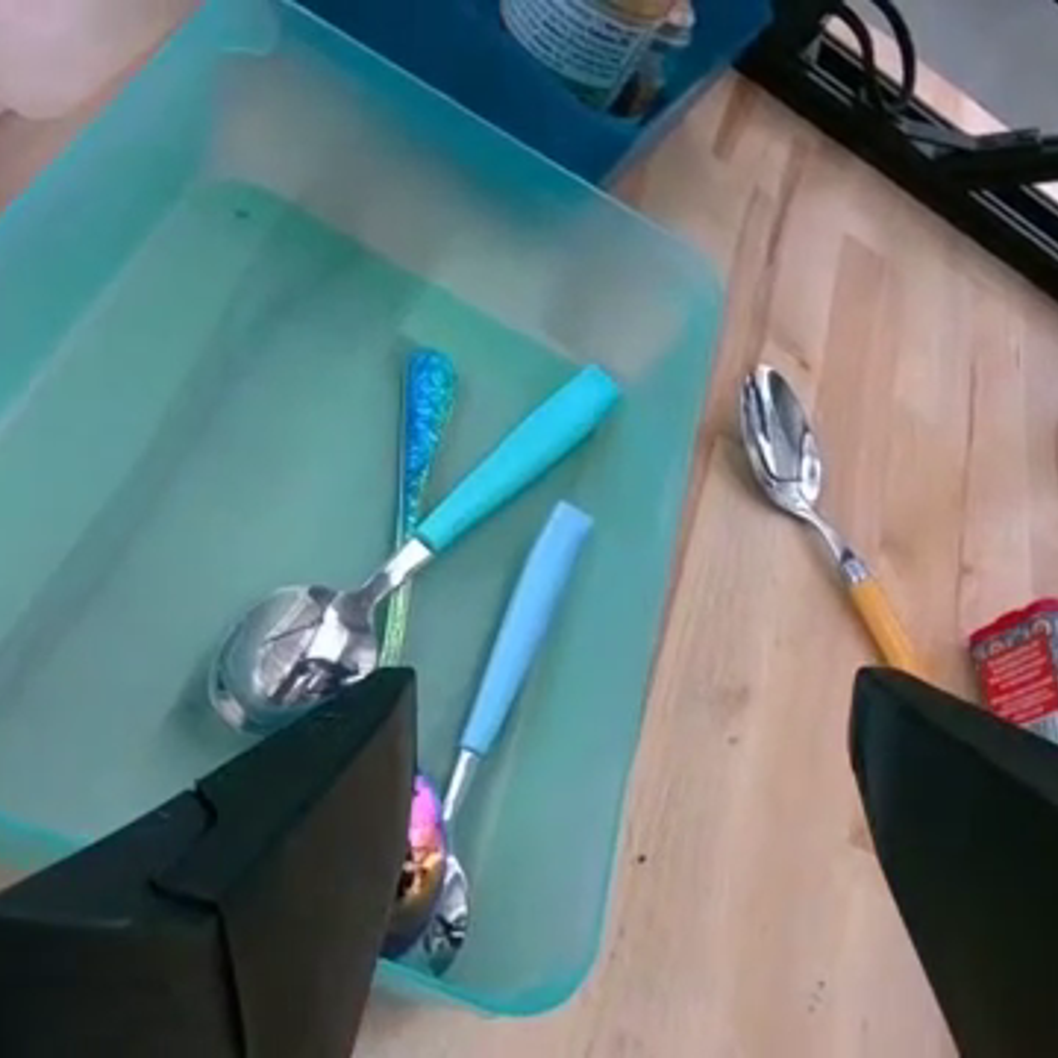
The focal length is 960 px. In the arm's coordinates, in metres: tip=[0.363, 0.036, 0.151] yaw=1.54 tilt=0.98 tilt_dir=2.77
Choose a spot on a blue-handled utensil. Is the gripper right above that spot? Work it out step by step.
Blue-handled utensil: pixel (301, 642)
Going straight down, the gripper lands at: (301, 925)
Gap right in the image ≈ -0.014 m
Gap up in the image ≈ 0.067 m
Image right, in the arm's axes = (cos(yaw), sin(yaw)) = (cos(1.54), sin(1.54)) = (0.031, 1.000)
Image up, in the arm's axes = (-sin(yaw), cos(yaw)) = (-1.000, 0.031)
Move = gap right × image right + gap up × image up = -0.014 × (0.031, 1.000) + 0.067 × (-1.000, 0.031) = (-0.067, -0.012) m
New position = tip + move = (0.363, 0.036) + (-0.067, -0.012) = (0.296, 0.024) m
Distance to move = √((-0.067)² + (-0.012)²) = 0.068 m
Lined up (within 0.02 m)? 0.068 ≥ 0.02, so no
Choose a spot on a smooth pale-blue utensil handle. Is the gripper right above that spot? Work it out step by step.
Smooth pale-blue utensil handle: pixel (562, 421)
Going straight down, the gripper lands at: (301, 925)
Gap right in the image ≈ 0.068 m
Gap up in the image ≈ 0.175 m
Image right, in the arm's axes = (cos(yaw), sin(yaw)) = (cos(1.54), sin(1.54)) = (0.031, 1.000)
Image up, in the arm's axes = (-sin(yaw), cos(yaw)) = (-1.000, 0.031)
Move = gap right × image right + gap up × image up = 0.068 × (0.031, 1.000) + 0.175 × (-1.000, 0.031) = (-0.173, 0.073) m
New position = tip + move = (0.363, 0.036) + (-0.173, 0.073) = (0.190, 0.109) m
Distance to move = √((-0.173)² + 0.073²) = 0.188 m
Lined up (within 0.02 m)? 0.188 ≥ 0.02, so no
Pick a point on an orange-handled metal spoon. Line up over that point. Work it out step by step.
Orange-handled metal spoon: pixel (777, 436)
Going straight down, the gripper lands at: (301, 925)
Gap right in the image ≈ 0.162 m
Gap up in the image ≈ 0.196 m
Image right, in the arm's axes = (cos(yaw), sin(yaw)) = (cos(1.54), sin(1.54)) = (0.031, 1.000)
Image up, in the arm's axes = (-sin(yaw), cos(yaw)) = (-1.000, 0.031)
Move = gap right × image right + gap up × image up = 0.162 × (0.031, 1.000) + 0.196 × (-1.000, 0.031) = (-0.191, 0.168) m
New position = tip + move = (0.363, 0.036) + (-0.191, 0.168) = (0.172, 0.204) m
Distance to move = √((-0.191)² + 0.168²) = 0.254 m
Lined up before the move (within 0.02 m)? 0.254 ≥ 0.02, so no
